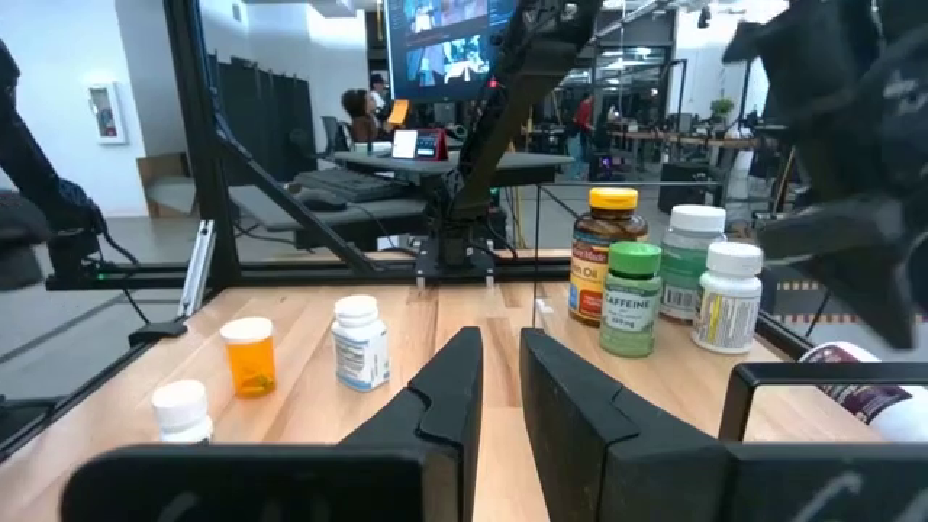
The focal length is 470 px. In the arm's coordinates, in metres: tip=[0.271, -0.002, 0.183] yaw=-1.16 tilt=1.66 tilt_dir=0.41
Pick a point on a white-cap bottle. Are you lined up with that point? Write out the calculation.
White-cap bottle: pixel (730, 283)
Spot straight below the gripper: below the picture
Gap right in the picture ≈ 0.223 m
Gap up in the picture ≈ 0.289 m
Picture right, in the arm's axes = (cos(yaw), sin(yaw)) = (cos(-1.16), sin(-1.16)) = (0.399, -0.917)
Picture up, in the arm's axes = (-sin(yaw), cos(yaw)) = (0.917, 0.399)
Move = gap right × picture right + gap up × picture up = 0.223 × (0.399, -0.917) + 0.289 × (0.917, 0.399) = (0.354, -0.089) m
Target = tip + move = (0.271, -0.002) + (0.354, -0.089) = (0.625, -0.091) m
Length of the move = √(0.354² + (-0.089)²) = 0.365 m
Lined up (within 0.02 m)? 0.365 ≥ 0.02, so no
